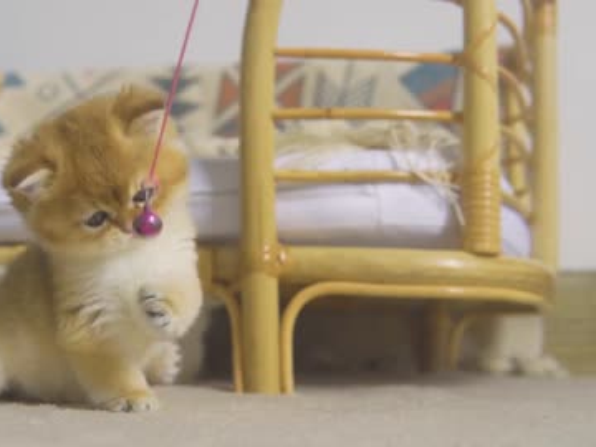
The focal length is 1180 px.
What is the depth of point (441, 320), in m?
0.76
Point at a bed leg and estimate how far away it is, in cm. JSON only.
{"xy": [260, 333], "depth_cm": 58.6}
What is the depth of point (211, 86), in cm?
86.0
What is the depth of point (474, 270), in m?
0.58
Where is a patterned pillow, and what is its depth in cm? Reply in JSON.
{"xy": [224, 90], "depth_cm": 85.6}
